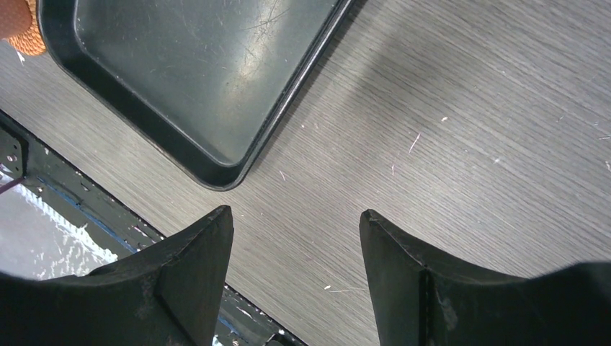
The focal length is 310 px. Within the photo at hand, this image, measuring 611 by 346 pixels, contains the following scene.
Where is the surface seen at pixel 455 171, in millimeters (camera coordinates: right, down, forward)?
(108, -4, 218)

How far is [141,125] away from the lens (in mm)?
291

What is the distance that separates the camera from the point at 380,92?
0.710ft

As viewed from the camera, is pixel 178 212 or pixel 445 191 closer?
pixel 445 191

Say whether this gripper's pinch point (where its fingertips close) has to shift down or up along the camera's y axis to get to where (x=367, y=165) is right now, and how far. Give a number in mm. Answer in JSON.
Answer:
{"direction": "up", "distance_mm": 27}

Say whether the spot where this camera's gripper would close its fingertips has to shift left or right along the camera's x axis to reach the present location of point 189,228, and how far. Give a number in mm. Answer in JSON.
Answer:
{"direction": "left", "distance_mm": 38}

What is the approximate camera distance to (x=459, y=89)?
7.76 inches

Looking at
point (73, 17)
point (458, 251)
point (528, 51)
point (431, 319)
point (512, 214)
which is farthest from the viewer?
point (73, 17)

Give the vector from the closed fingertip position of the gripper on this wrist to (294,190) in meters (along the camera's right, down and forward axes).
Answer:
(-0.004, -0.006, 0.129)

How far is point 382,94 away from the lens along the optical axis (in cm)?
21.7

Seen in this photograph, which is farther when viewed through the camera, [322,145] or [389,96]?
[322,145]

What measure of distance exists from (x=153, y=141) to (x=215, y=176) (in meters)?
0.065

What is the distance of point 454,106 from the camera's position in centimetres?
20.2

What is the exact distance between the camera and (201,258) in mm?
103

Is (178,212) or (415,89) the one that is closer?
(415,89)

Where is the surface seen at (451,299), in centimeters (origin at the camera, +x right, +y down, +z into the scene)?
(2.9, 2.4, 6.1)

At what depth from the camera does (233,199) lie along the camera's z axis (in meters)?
0.311

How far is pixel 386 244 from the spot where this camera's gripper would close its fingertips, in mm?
55

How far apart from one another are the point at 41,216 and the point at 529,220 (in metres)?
0.622

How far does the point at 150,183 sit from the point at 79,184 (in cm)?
13.5

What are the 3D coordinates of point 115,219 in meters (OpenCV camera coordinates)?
(-0.245, 0.056, 0.406)

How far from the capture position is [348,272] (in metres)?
0.293

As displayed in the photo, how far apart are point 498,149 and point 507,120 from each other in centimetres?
2.0

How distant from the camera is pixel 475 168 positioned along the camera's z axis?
0.213m

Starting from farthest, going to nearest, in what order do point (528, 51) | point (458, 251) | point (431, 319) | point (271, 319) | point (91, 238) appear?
point (91, 238) > point (271, 319) > point (458, 251) > point (528, 51) > point (431, 319)

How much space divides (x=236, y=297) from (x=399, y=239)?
1.052ft

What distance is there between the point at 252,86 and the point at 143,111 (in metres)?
0.123
